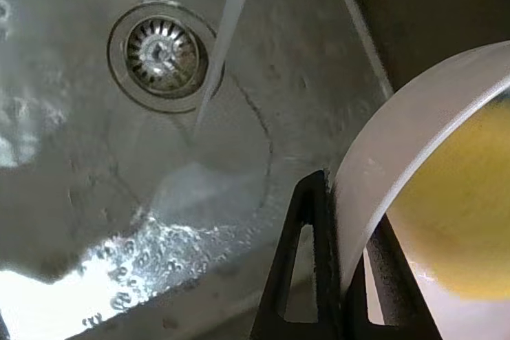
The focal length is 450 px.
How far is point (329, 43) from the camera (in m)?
0.522
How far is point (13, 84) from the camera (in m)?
0.414
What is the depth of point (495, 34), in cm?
40.6
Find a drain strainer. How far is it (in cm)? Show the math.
Position in the image: (162, 38)
Endpoints: (108, 45), (206, 64)
Apparent size = sqrt((206 - 108)**2 + (64 - 45)**2) = 100 px
True size ~ 9.9 cm
Distance from the camera = focal length * true size / apparent size = 450 * 9.9 / 100 = 44.5 cm
